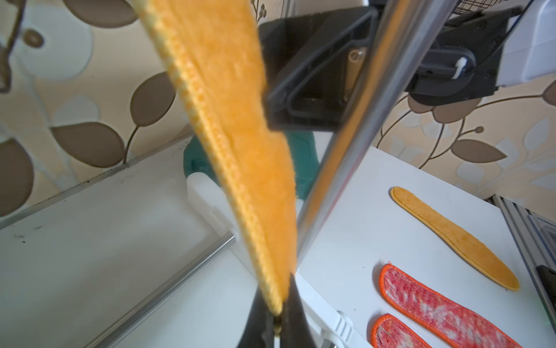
The spot at (375, 289) vs the spot at (499, 276): is the first one farther from the camera?
[A] No
[B] Yes
Answer: [A] No
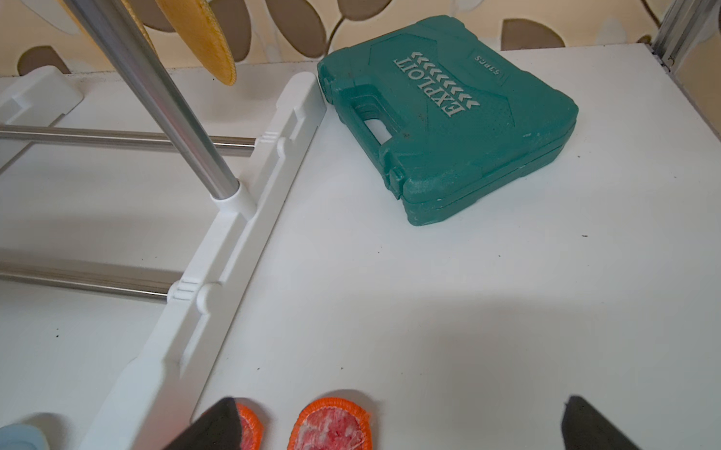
The spot at (83, 198) vs the spot at (462, 151): is the first one farther from the camera?
[A] Yes
[B] No
Answer: [A] Yes
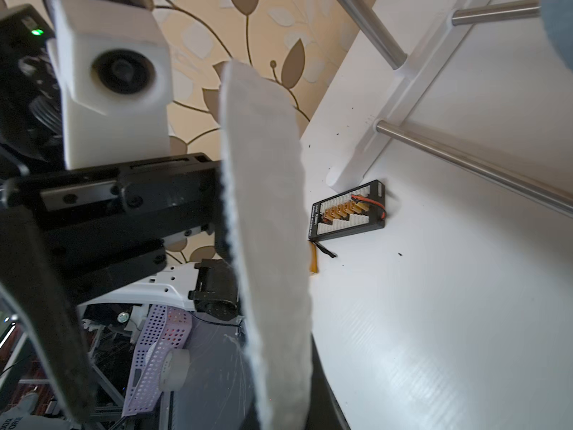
The spot at (273, 42) vs the spot at (505, 280): is the first one farther from the camera?
[A] No
[B] Yes
Answer: [B] Yes
